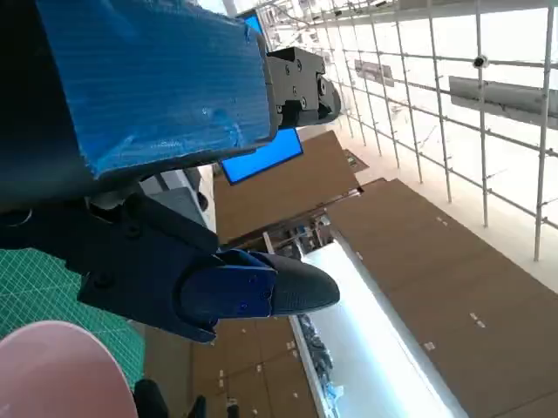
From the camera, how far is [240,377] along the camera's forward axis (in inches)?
86.63

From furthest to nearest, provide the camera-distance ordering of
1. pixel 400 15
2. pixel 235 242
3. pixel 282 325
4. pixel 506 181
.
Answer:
pixel 235 242 > pixel 400 15 > pixel 506 181 > pixel 282 325

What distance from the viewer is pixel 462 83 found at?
306.4 cm

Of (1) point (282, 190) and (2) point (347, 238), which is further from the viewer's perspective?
(1) point (282, 190)

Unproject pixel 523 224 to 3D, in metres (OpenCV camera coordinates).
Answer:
(2.160, 0.116, 2.979)

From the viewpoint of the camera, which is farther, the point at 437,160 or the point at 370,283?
the point at 437,160

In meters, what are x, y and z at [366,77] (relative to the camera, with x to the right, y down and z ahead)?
(1.234, -1.870, 4.746)

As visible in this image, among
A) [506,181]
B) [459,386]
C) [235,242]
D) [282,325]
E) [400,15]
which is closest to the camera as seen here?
[459,386]

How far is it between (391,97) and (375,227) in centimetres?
207.2

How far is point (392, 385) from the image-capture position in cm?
221.3

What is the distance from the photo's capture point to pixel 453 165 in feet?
12.013

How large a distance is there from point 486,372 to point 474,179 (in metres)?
2.197

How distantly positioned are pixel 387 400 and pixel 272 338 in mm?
831

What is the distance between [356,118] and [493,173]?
2.556m

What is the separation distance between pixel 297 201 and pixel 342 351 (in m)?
2.255

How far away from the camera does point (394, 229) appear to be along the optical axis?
10.122 feet

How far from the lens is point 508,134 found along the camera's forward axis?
279.5 centimetres

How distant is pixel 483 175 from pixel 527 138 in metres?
0.647

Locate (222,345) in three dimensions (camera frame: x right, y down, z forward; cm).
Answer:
(-40.0, 97.2, 246.7)

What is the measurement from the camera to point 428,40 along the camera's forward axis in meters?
3.313

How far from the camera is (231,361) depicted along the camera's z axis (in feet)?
7.614

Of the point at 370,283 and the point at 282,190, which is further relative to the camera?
the point at 282,190

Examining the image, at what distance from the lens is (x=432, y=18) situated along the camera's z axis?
3.128m
